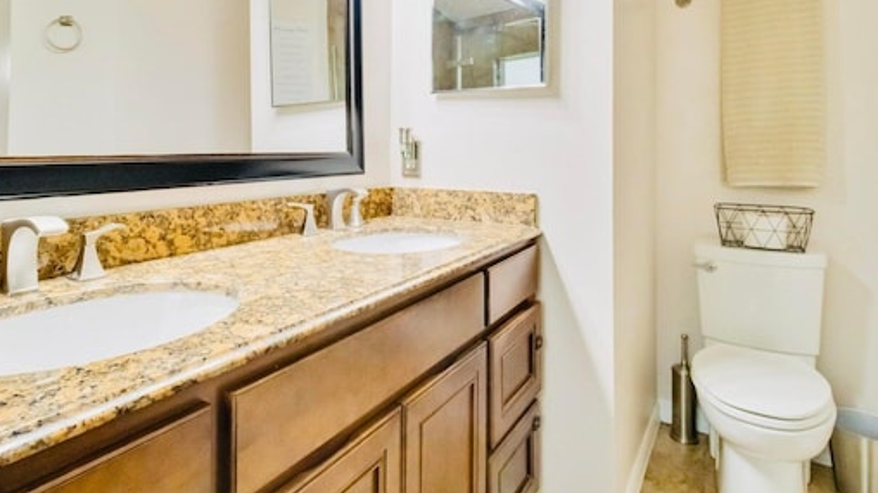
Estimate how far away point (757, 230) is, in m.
1.87
